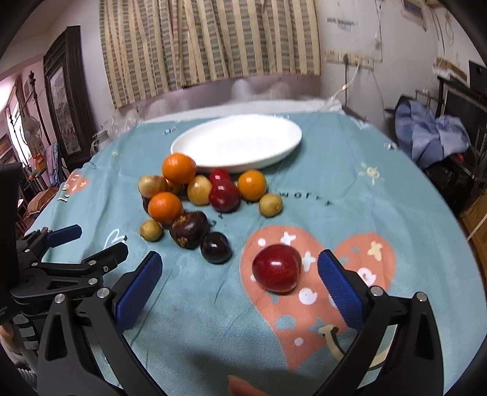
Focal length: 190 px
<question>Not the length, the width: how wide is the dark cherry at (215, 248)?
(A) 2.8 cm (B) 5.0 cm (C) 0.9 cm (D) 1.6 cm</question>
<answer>A</answer>
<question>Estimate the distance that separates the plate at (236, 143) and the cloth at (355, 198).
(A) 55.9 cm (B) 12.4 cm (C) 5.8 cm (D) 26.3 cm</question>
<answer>D</answer>
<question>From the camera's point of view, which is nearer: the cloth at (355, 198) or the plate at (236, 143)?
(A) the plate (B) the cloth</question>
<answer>B</answer>
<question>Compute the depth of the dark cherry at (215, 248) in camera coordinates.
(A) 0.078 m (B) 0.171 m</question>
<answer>B</answer>
